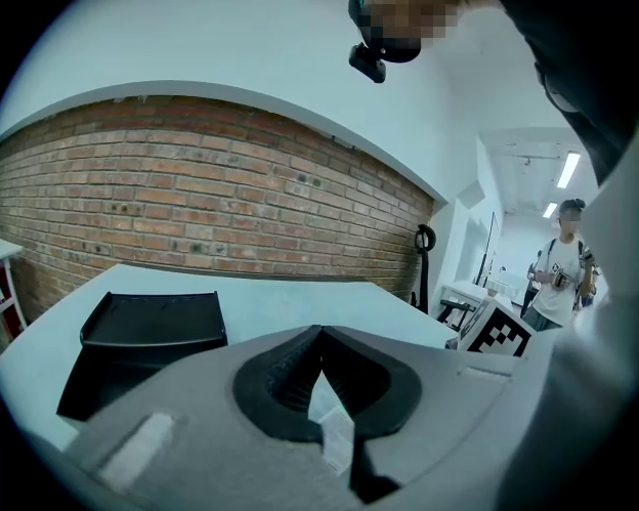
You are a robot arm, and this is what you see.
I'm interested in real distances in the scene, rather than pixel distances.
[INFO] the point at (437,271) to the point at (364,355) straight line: 135 cm
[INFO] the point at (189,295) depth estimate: 26 cm
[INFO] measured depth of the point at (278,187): 58 cm
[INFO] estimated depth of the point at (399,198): 89 cm
